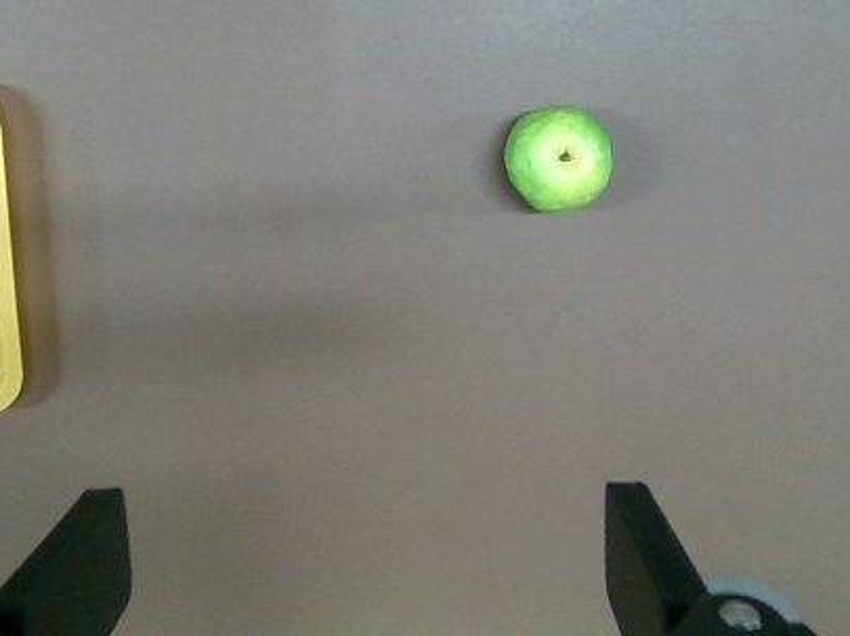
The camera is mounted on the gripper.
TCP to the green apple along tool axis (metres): 0.413
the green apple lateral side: right
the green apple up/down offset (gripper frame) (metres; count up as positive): 0.051
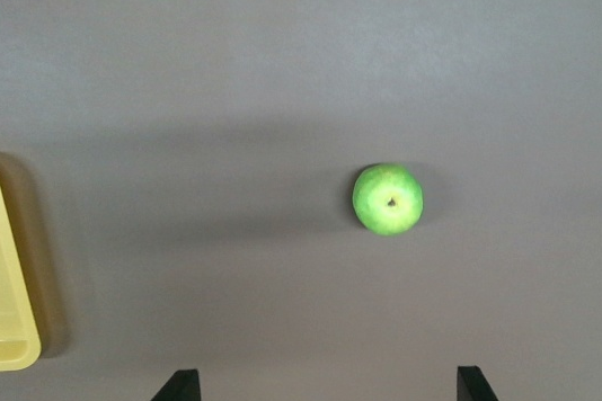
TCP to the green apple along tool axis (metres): 0.300
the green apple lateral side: right
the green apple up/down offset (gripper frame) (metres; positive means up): 0.051
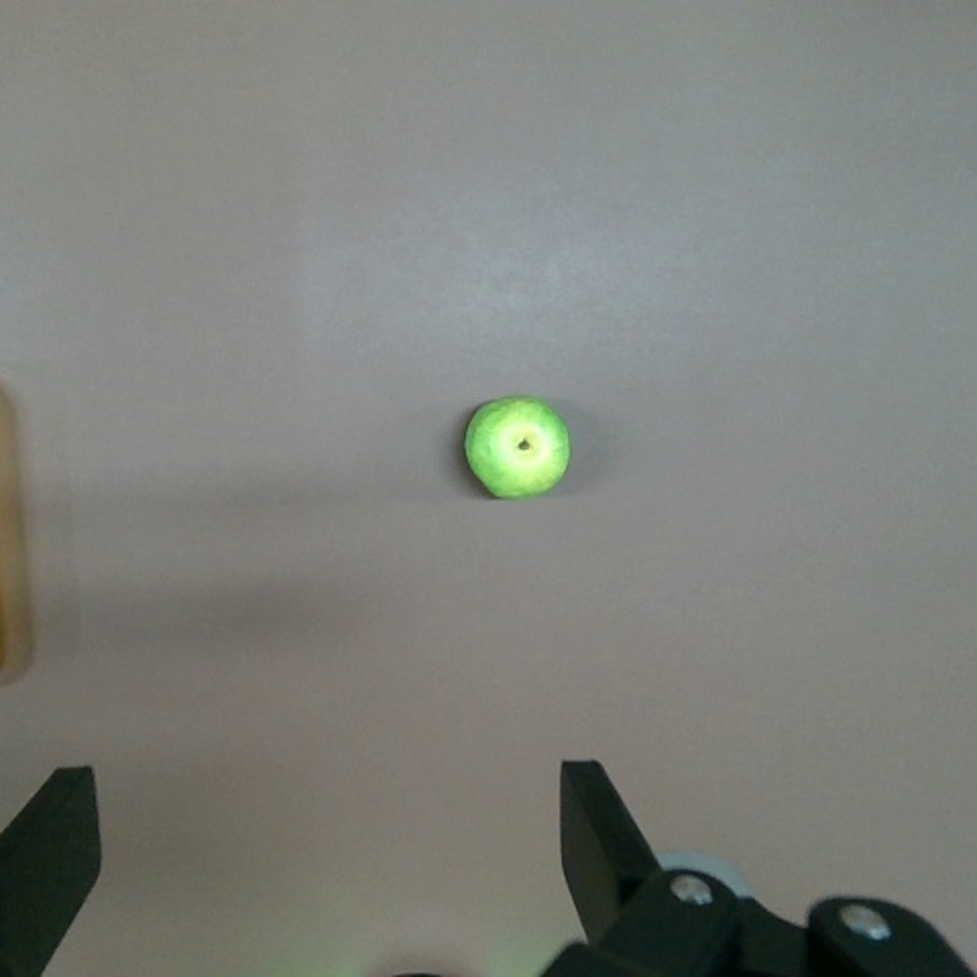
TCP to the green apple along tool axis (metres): 0.413
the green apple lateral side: right
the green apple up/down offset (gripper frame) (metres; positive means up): 0.048
